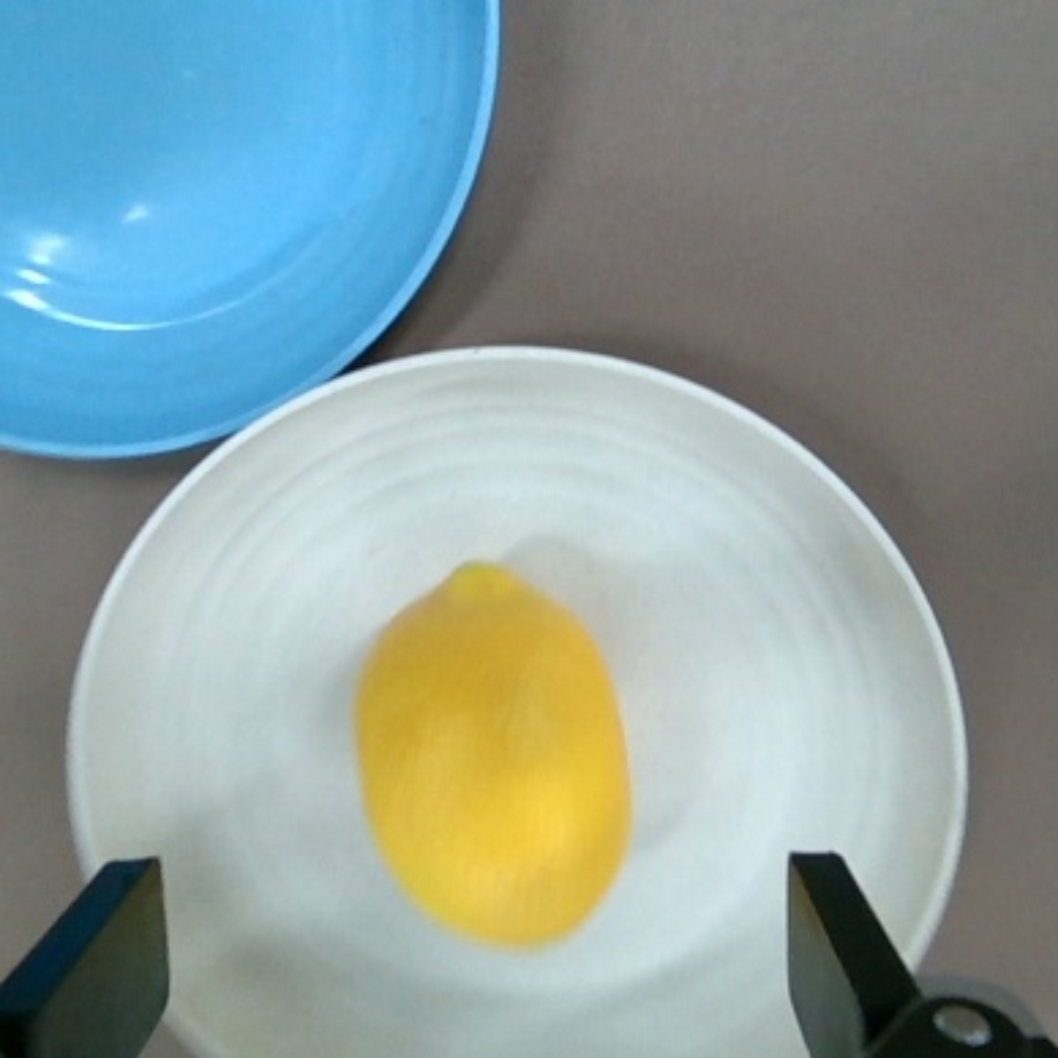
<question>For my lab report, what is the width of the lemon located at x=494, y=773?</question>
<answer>2.3 in.</answer>
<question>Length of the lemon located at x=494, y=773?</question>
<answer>3.2 in.</answer>
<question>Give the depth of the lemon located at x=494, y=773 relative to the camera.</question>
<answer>8.6 in.</answer>
